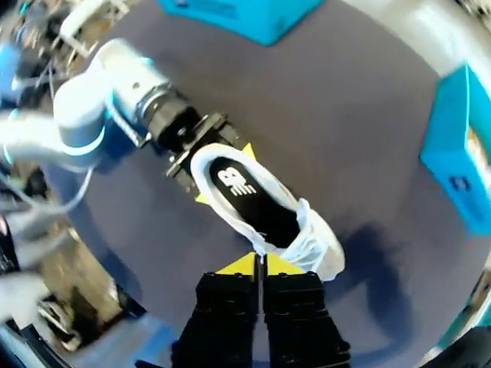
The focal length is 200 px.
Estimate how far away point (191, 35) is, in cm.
35.3
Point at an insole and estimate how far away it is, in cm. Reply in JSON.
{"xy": [270, 218], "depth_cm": 30.5}
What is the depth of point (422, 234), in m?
0.331
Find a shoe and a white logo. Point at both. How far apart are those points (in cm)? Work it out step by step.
Shoe: at (250, 198), depth ~ 30.1 cm
White logo: at (233, 180), depth ~ 29.9 cm
Gap across the image ~ 3.8 cm
Depth gap = 30.1 - 29.9 = 0.2 cm
Straight-line distance = sqrt(gap across the image**2 + depth gap**2) = sqrt(3.8**2 + 0.2**2) = 3.8 cm
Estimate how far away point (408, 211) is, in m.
0.333
